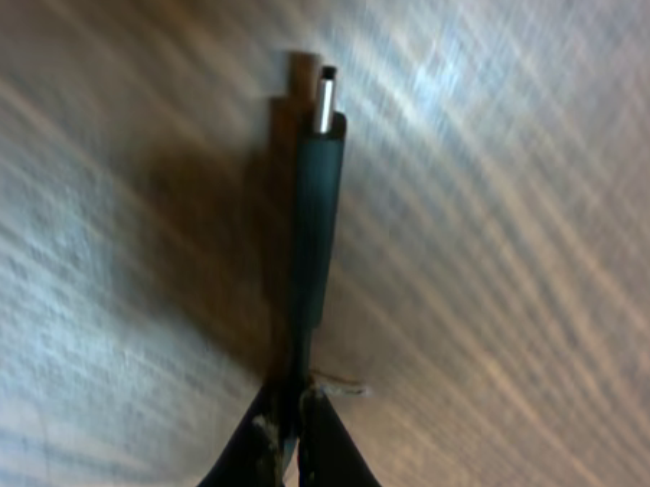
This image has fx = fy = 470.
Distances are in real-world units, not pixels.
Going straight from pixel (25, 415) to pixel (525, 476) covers 11.8 cm.
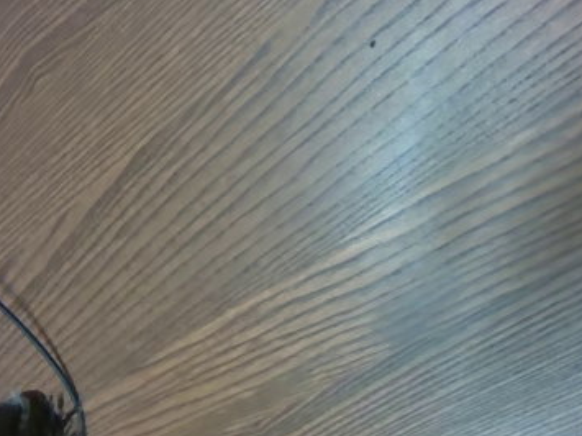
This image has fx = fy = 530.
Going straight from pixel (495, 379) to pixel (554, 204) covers 10.3 cm.
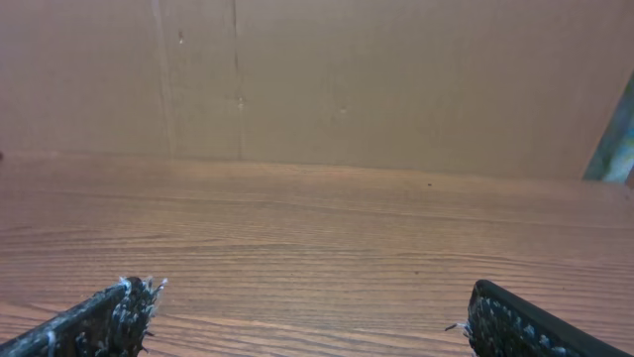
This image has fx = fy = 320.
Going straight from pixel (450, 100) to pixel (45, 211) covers 66.9 cm.
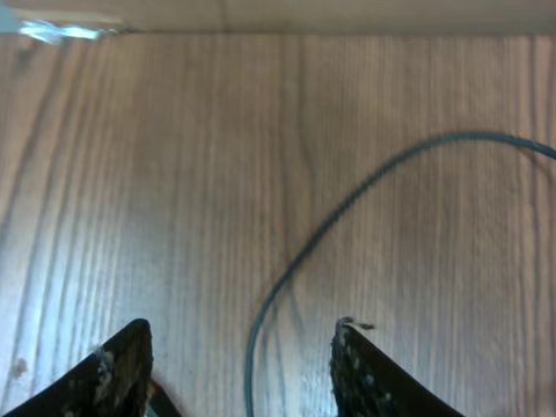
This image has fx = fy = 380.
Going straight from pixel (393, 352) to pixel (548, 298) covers 9.6 cm.
